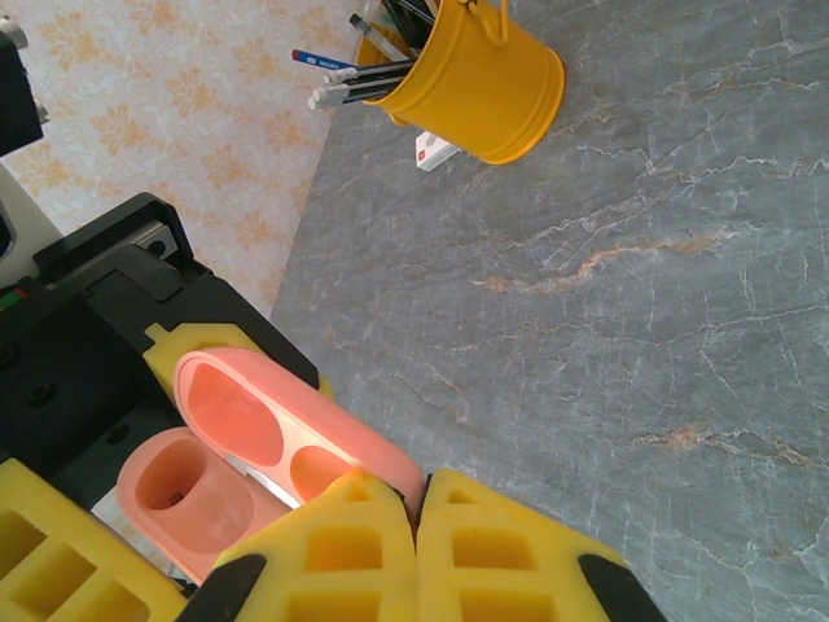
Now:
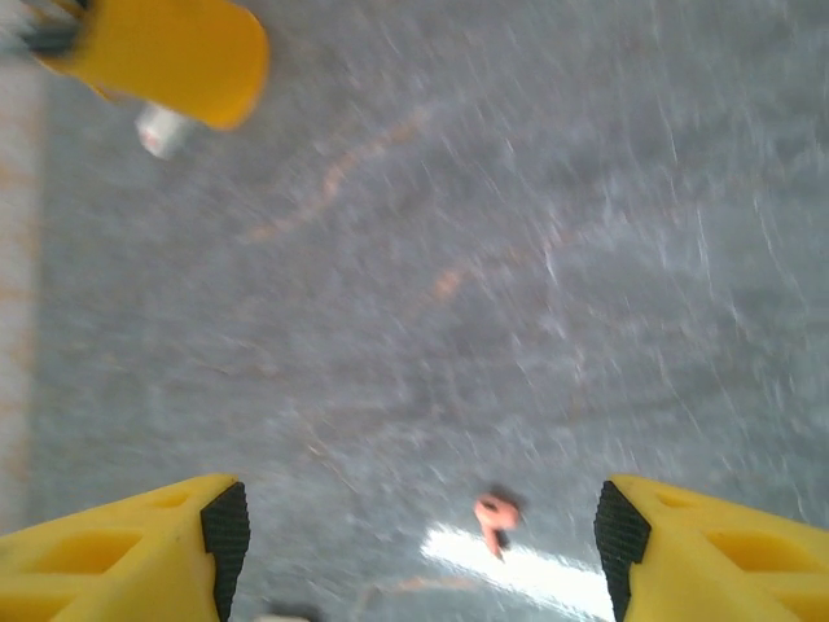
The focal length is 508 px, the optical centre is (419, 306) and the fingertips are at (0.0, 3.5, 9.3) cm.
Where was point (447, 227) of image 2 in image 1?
[709, 376]
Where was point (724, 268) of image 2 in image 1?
out of view
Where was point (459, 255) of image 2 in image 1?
[711, 413]
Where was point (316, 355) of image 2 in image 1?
[514, 432]
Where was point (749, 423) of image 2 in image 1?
out of view
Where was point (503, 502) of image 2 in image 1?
out of view
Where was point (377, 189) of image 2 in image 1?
[637, 297]
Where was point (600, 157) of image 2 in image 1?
out of view
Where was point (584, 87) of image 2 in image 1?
out of view
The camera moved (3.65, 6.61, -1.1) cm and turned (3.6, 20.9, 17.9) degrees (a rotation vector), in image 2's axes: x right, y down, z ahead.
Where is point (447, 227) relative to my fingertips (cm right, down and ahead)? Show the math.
In image 1: (709, 376)
Lens distortion: small
Without the rotation = (709, 376) rotated by (-3.6, -20.9, -17.9) degrees = (512, 343)
Parallax in y = 343 − 227 = 116 px
Pixels from centre = 343 − 306 = 37 px
Depth = (focal length × move down − pixels from centre × move ahead) / parallax = (508 × 6.61 − 37 × (-1.1)) / 116 = (3357.88 − (-40.7)) / 116 = 3398.58 / 116 = 29.3 cm
Right of the camera = (x − centre x) × depth / focal length = (447 − 419) × 29.3 / 508 = 1.6 cm
Down from the camera = (y − centre y) × depth / focal length = (227 − 306) × 29.3 / 508 = -4.6 cm
Offset = (right, down, depth) − fingertips = (1.6, -4.6, 29.3) − (0.0, 3.5, 9.3) = (1.6, -8.1, 20.0) cm
Between the fingers? no
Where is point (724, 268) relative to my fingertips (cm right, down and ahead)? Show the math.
In image 1: out of view, so can't triangulate
Depth ≈ 21.9 cm
Right of the camera ≈ 13.3 cm
Down from the camera ≈ -1.7 cm
Offset = (right, down, depth) − fingertips = (13.3, -1.7, 21.9) − (0.0, 3.5, 9.3) = (13.3, -5.2, 12.6) cm
Between the fingers? no
